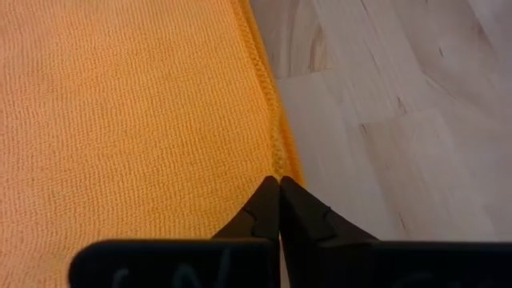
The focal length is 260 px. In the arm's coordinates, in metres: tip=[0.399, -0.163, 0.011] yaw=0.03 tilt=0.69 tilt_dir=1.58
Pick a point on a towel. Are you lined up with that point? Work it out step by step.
Towel: pixel (129, 113)
Going straight down, the gripper lands at: (279, 196)
Gap right in the picture ≈ -0.075 m
Gap up in the picture ≈ 0.041 m
Picture right, in the arm's axes = (cos(yaw), sin(yaw)) = (cos(0.03), sin(0.03)) = (1.000, 0.030)
Picture up, in the arm's axes = (-sin(yaw), cos(yaw)) = (-0.030, 1.000)
Move = gap right × picture right + gap up × picture up = -0.075 × (1.000, 0.030) + 0.041 × (-0.030, 1.000) = (-0.076, 0.039) m
Target = tip + move = (0.399, -0.163) + (-0.076, 0.039) = (0.323, -0.124) m
Length of the move = √((-0.076)² + 0.039²) = 0.085 m
Lined up (within 0.02 m)? 0.085 ≥ 0.02, so no
